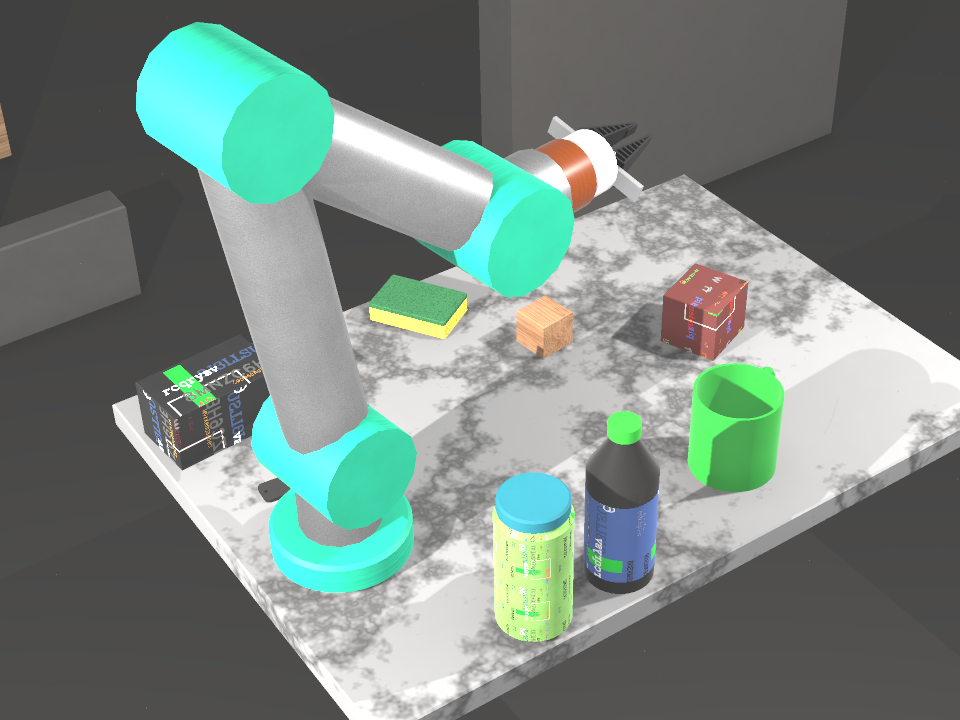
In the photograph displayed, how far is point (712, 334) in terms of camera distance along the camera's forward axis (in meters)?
1.81

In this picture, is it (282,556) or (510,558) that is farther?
(282,556)

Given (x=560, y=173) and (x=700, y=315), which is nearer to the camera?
(x=560, y=173)

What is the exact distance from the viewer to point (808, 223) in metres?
3.61

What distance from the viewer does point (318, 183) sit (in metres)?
1.32

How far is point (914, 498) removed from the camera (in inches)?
115.54

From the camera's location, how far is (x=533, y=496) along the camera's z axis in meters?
1.45

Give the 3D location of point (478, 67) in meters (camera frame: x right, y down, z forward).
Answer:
(-0.004, -0.723, 4.181)

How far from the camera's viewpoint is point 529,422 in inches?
69.07

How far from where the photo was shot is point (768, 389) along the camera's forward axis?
5.483 ft

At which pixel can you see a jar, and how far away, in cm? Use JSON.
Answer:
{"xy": [533, 556], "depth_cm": 144.2}

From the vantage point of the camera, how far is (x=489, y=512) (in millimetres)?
1649

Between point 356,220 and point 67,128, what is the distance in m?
0.82

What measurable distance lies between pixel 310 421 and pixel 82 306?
2038mm

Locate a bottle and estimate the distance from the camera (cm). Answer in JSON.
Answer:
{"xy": [621, 509], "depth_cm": 149.4}

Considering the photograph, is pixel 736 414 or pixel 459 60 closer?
pixel 736 414

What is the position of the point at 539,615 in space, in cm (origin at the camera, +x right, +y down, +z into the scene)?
(5.2, 22.5, 148.8)

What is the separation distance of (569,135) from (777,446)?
0.37 m

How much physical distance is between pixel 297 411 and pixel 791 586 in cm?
151.6
